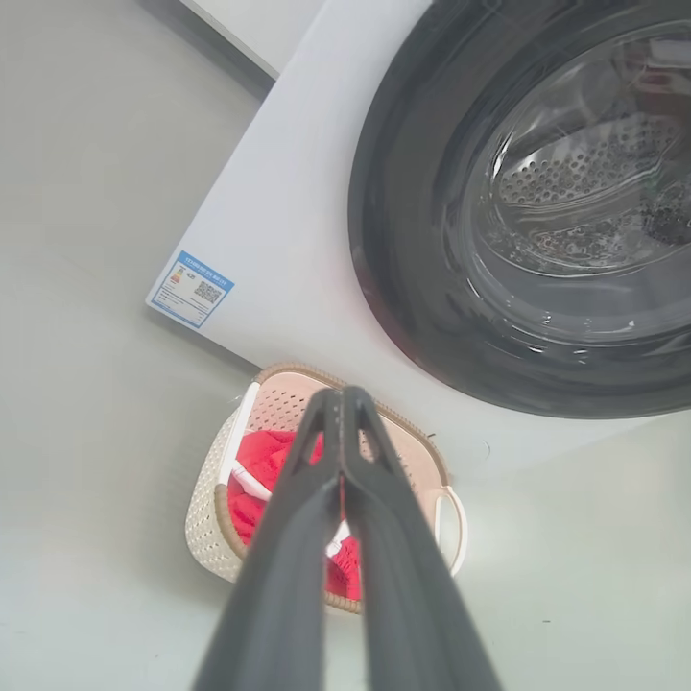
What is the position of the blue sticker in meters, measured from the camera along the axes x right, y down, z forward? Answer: (-0.192, -0.096, 0.572)
